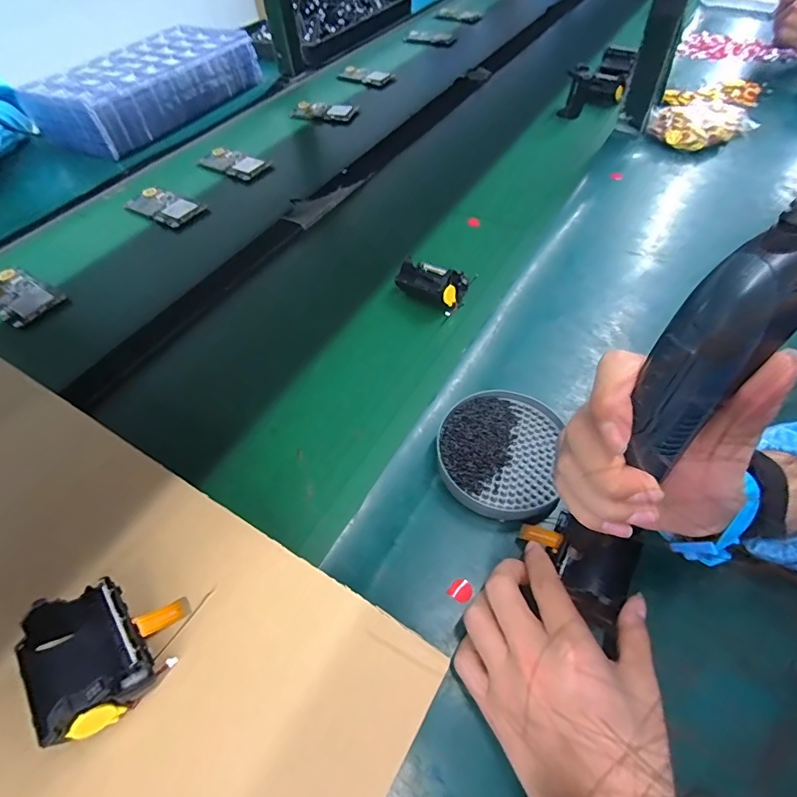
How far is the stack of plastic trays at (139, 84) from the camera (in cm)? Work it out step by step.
Opposite edges: (42, 135), (255, 50)
Physical size ≈ 44.2 cm
Size in pixels = √((255 - 42)² + (135 - 50)²) = 229 px
Focal length ≈ 460 px
Distance = focal length · physical size / size in pixels = 460 · 44.2 / 229 = 88.8 cm
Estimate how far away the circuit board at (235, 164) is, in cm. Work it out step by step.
Opposite edges: (205, 156), (263, 174)
Physical size ≈ 10.1 cm
Size in pixels = √((263 - 205)² + (174 - 156)²) = 61 px
Distance = focal length · physical size / size in pixels = 460 · 10.1 / 61 = 76.2 cm
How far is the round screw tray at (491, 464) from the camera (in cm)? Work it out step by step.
Opposite edges: (502, 390), (502, 522)
Physical size ≈ 11.5 cm
Size in pixels = 522 - 390 = 132 px
Distance = focal length · physical size / size in pixels = 460 · 11.5 / 132 = 40.1 cm
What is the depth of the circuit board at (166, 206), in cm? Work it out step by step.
Opposite edges: (125, 207), (206, 210)
Physical size ≈ 12.2 cm
Size in pixels = √((206 - 125)² + (210 - 207)²) = 81 px
Distance = focal length · physical size / size in pixels = 460 · 12.2 / 81 = 69.3 cm
